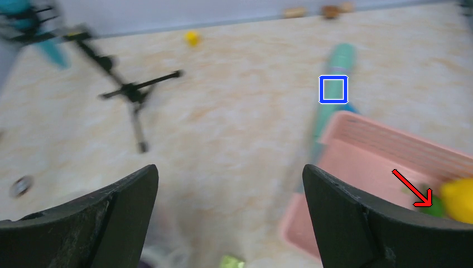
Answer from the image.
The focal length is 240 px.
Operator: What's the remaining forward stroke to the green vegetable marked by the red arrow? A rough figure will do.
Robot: 62 mm
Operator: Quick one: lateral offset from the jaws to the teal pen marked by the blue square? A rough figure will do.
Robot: Right: 179 mm
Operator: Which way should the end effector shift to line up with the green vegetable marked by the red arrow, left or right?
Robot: Right
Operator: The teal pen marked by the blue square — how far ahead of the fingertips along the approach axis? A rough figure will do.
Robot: 261 mm
